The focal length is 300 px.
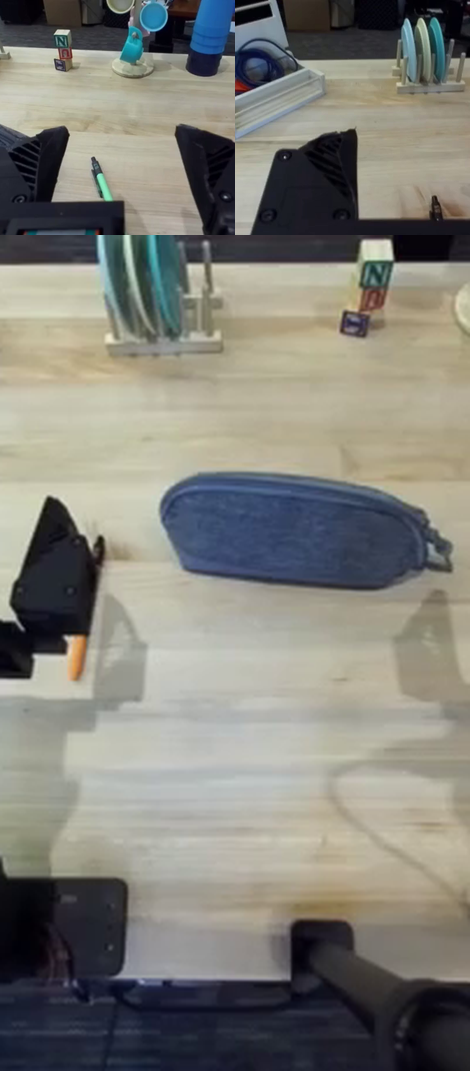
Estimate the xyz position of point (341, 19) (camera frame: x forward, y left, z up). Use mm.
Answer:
(3207, 119, 1063)

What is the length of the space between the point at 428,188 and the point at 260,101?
29.3cm

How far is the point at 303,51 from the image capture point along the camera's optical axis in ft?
9.229

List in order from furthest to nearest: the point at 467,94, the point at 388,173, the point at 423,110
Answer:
the point at 467,94, the point at 423,110, the point at 388,173

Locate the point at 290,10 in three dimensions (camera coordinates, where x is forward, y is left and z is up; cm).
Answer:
(310.9, 65.1, 111.3)

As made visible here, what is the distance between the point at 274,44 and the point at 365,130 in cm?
23.5

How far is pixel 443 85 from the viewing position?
538mm

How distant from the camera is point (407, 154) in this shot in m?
0.417

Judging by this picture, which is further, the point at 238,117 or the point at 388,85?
the point at 388,85

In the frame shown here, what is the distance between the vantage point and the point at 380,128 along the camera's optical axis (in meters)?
0.465

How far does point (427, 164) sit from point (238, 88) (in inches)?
12.72

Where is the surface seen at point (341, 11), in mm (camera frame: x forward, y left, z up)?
(3160, 117, 1126)

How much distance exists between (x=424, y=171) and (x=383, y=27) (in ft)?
9.855

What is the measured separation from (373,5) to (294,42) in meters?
0.906

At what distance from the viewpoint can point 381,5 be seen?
3.060 m

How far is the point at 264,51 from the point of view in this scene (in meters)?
0.527

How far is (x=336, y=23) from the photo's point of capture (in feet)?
10.525

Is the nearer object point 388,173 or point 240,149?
point 388,173

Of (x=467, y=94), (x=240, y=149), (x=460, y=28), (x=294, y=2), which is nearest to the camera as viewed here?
(x=240, y=149)

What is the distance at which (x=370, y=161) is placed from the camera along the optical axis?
1.338 feet

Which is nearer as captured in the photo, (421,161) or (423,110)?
(421,161)

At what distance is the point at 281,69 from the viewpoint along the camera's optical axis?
1.788 feet

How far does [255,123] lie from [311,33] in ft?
9.398
